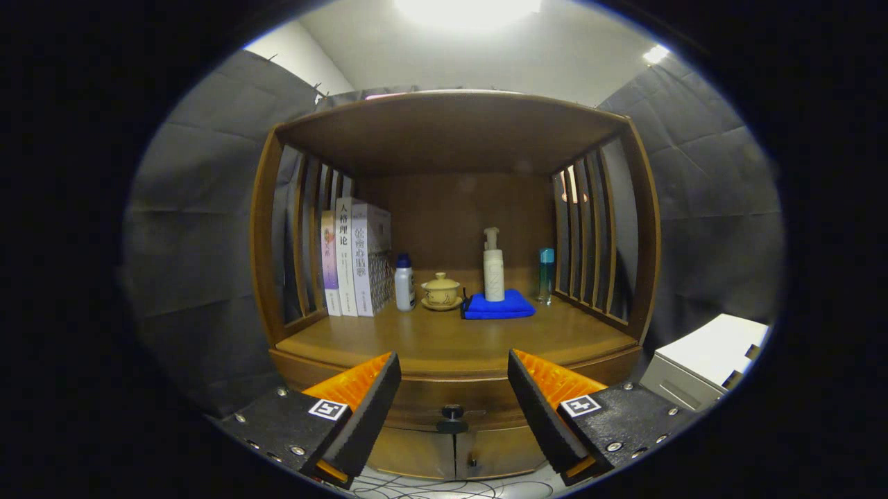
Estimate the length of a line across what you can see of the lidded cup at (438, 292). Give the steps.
Actual size ≈ 7.0 cm
Edge pixels: (424, 292), (458, 292)
Size in the image = 458 - 424 = 34 px
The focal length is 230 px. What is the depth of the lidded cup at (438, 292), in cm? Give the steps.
Distance from the camera = focal length · actual size / size in the image = 230 · 7.0 / 34 = 47.4 cm
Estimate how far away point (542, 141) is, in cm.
33.0
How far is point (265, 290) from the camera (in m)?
0.235
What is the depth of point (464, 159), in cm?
45.3
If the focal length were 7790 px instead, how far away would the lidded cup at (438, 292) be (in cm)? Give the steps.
Distance from the camera = focal length · actual size / size in the image = 7790 · 7.0 / 34 = 1603.8 cm
